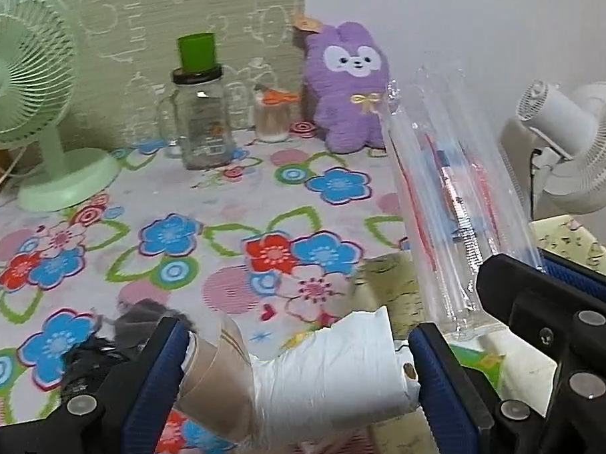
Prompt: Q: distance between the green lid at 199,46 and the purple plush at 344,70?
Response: 214 mm

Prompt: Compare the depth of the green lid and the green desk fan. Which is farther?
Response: The green lid

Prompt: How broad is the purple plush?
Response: 115 mm

